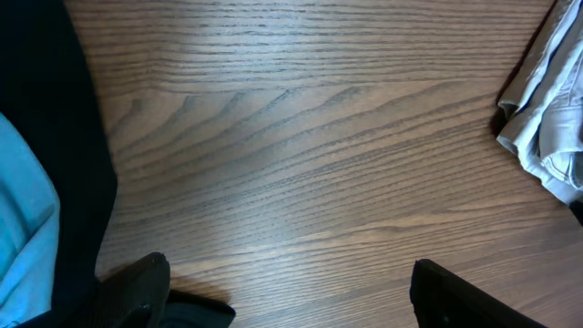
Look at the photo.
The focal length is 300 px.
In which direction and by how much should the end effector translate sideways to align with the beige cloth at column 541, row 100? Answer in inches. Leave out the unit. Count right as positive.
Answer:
8.5
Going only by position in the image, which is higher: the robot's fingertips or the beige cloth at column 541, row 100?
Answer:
the beige cloth at column 541, row 100
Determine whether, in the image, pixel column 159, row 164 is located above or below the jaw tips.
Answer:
above
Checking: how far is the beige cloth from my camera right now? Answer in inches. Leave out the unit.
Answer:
10.0
